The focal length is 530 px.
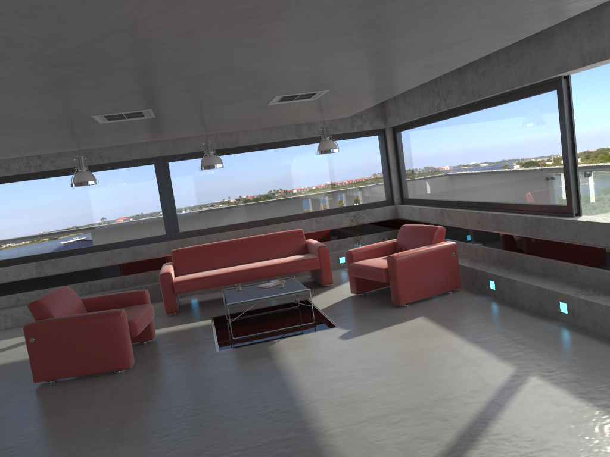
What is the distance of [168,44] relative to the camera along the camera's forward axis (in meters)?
2.94

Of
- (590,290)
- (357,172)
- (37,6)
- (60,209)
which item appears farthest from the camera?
(357,172)

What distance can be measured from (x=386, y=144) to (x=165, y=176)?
4.18 m

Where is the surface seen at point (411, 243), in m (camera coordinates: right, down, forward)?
(1.49, 0.21, 7.34)

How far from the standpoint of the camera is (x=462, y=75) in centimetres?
713

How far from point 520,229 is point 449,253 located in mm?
919

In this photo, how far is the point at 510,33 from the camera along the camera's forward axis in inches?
154

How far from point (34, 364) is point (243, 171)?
5.11 metres

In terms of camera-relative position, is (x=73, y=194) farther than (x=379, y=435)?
Yes

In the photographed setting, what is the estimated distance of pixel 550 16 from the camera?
3.55 m

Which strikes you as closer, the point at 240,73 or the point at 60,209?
the point at 240,73

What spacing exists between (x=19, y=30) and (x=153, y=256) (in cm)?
720

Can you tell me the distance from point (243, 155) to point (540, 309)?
5.84 m

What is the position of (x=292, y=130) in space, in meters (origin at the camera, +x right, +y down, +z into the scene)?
(-0.22, -1.79, 9.66)

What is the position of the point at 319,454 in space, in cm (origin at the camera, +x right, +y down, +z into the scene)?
(10, 148, 346)

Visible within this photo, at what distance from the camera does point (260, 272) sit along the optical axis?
8.00 meters

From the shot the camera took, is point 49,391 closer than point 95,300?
Yes

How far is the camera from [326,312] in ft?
22.6

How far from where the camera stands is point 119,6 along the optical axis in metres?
2.25

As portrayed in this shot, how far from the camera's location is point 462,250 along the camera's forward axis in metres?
7.90

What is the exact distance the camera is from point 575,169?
5.63 meters

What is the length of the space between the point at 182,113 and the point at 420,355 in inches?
138

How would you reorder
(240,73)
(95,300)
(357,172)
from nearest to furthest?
(240,73)
(95,300)
(357,172)
